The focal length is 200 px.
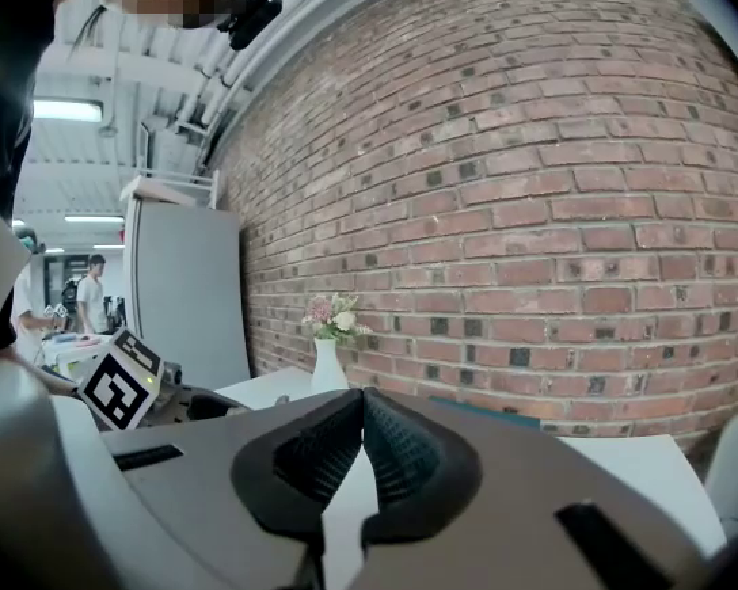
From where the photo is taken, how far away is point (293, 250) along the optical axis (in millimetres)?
794

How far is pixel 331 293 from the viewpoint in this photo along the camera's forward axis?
68.4cm

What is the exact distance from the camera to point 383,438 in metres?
0.09

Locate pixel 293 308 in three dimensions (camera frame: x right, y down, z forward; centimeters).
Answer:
(-31.4, 5.8, 82.4)

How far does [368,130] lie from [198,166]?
7.846 ft

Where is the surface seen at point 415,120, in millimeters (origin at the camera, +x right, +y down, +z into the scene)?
(136, -487, 459)

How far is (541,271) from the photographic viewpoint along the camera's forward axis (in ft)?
1.15

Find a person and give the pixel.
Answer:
(92, 295)

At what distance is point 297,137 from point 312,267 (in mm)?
619

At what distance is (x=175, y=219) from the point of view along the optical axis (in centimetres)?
69.9

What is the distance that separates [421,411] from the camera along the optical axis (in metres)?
0.08

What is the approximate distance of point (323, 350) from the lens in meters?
0.53

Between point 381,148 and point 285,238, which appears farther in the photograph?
point 285,238

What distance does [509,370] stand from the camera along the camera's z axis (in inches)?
15.72

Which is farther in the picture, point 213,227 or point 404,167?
point 213,227

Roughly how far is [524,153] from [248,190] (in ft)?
4.36

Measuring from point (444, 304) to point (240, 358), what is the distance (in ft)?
3.55

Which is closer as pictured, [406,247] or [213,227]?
[406,247]
